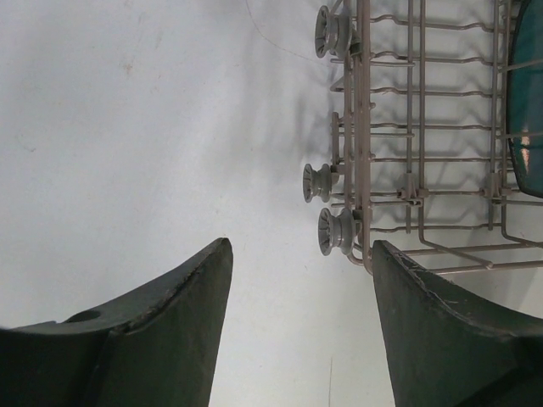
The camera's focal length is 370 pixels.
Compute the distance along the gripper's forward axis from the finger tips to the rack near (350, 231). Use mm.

44 millimeters.

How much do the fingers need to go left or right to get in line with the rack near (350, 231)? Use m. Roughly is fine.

0.03 meters right.

